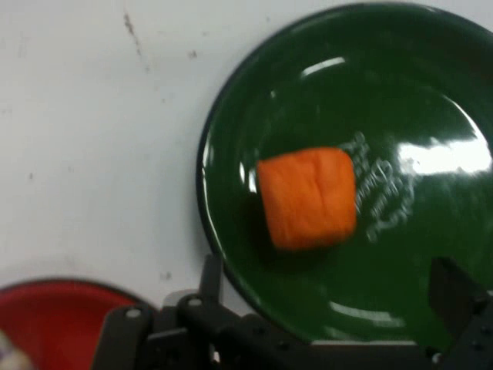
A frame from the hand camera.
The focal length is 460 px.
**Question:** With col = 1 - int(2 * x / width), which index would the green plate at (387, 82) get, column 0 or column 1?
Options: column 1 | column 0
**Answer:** column 0

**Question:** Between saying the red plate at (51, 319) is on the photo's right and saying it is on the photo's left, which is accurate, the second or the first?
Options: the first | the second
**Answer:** the second

